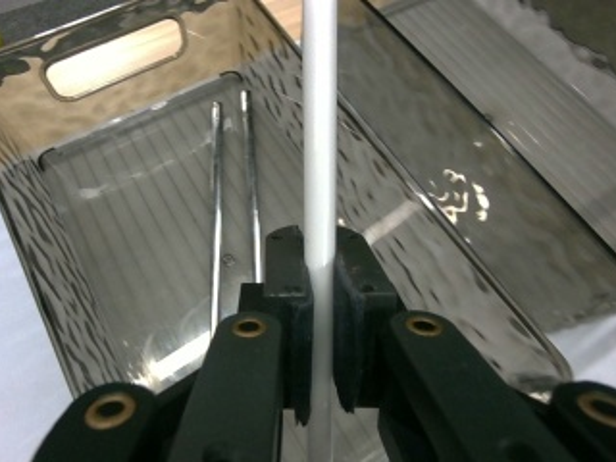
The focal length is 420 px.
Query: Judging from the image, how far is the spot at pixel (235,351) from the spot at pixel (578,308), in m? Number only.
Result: 0.196
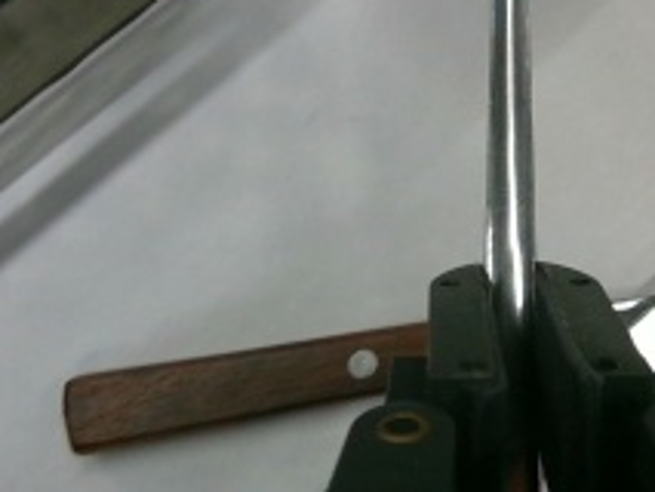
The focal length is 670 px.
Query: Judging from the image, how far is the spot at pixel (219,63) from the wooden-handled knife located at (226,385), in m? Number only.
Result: 0.077
